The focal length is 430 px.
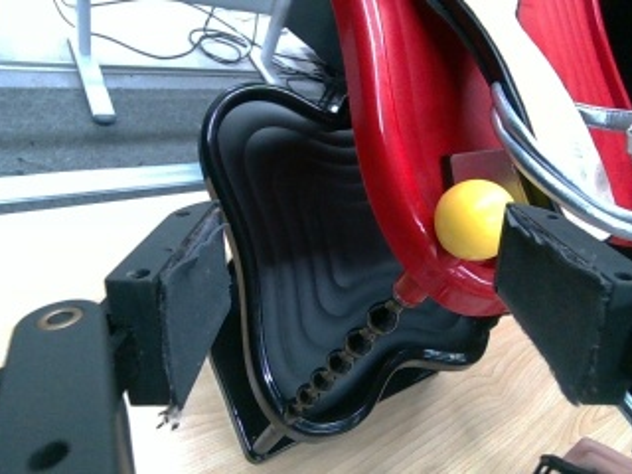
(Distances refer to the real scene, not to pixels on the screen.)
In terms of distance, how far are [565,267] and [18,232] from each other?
1.672 feet

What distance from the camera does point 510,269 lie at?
0.103 metres

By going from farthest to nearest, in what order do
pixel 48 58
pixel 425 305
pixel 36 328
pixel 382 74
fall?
pixel 48 58, pixel 425 305, pixel 382 74, pixel 36 328

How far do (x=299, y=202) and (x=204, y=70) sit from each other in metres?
1.762

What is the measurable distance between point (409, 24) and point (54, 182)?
1347 millimetres

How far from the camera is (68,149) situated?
138.0 cm

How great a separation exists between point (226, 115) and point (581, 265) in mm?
327

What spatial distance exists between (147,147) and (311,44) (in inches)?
50.83

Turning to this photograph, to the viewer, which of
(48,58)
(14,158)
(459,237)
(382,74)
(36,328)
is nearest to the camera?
(36,328)

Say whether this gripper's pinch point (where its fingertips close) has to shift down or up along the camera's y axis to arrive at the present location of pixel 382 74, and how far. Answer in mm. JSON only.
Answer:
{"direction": "up", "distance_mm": 66}

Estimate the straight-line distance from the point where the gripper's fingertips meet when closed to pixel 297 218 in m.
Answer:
0.282

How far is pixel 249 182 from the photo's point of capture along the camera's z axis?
366 millimetres

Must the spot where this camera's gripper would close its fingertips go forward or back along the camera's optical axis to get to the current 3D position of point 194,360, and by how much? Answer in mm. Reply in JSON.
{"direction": "back", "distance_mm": 22}

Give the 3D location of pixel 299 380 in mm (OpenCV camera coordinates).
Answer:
(-13, 118, 353)

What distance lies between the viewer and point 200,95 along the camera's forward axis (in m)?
1.804

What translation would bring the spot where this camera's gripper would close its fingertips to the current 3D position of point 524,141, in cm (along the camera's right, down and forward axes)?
(5.9, -2.7, 3.0)

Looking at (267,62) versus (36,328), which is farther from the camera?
(267,62)

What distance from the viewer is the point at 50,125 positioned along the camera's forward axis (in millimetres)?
1414

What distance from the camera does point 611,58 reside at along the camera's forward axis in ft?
1.075

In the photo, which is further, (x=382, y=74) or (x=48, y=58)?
(x=48, y=58)

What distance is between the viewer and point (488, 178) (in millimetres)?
184

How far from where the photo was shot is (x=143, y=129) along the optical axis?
1.558 metres

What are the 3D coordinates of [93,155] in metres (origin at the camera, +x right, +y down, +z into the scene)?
(-0.709, -0.262, 1.401)

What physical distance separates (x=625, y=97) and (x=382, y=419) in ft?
1.262

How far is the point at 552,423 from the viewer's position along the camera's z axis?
0.551m

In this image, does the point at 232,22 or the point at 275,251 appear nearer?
the point at 275,251

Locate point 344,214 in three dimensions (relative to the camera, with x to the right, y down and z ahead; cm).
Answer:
(2.9, -2.2, 41.9)
